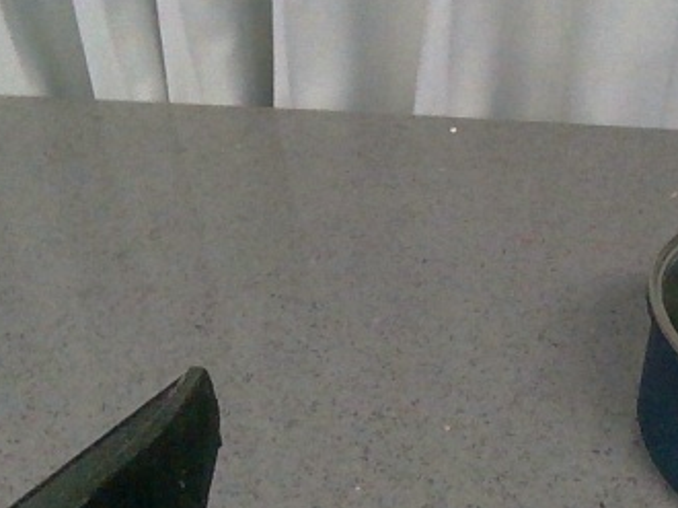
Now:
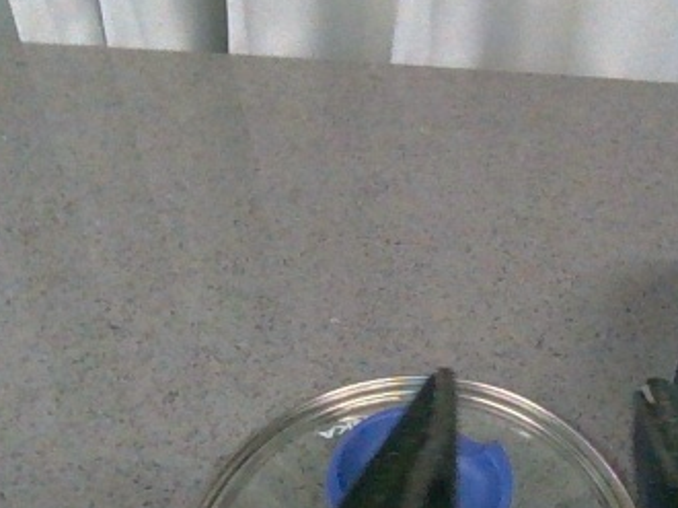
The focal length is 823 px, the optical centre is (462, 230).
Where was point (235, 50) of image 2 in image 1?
[280, 104]
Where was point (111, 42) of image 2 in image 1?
[173, 98]
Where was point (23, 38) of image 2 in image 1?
[98, 96]
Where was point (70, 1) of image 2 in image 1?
[141, 64]
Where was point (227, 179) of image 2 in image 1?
[279, 212]
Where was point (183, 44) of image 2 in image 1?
[235, 99]
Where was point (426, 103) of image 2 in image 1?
[444, 148]
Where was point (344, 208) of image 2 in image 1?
[378, 234]
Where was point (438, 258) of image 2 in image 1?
[458, 272]
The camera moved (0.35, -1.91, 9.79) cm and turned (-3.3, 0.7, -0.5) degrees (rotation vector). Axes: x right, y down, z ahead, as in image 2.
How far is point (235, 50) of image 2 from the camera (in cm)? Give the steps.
Same point in image 1: (280, 104)
Lens distortion: small
Corrected for the turn = (280, 104) rotated by (3.3, -0.7, 0.5) degrees = (269, 53)
Parallax in x = 269 - 235 = 34 px
Pixels from centre = 269 - 462 = -193 px
Depth = (focal length * move right - pixels from centre * move ahead) / parallax = (823 * 0.35 - (-193) * 9.79) / 34 = (288.05 - (-1889.47)) / 34 = 2177.52 / 34 = 64.0 cm
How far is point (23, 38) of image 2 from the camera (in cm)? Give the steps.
Same point in image 1: (98, 96)
Lens distortion: small
Corrected for the turn = (98, 96) rotated by (3.3, -0.7, 0.5) degrees = (83, 43)
Parallax in x = 83 - 23 = 60 px
Pixels from centre = 83 - 462 = -379 px
Depth = (focal length * move right - pixels from centre * move ahead) / parallax = (823 * 0.35 - (-379) * 9.79) / 60 = (288.05 - (-3710.41)) / 60 = 3998.46 / 60 = 66.6 cm
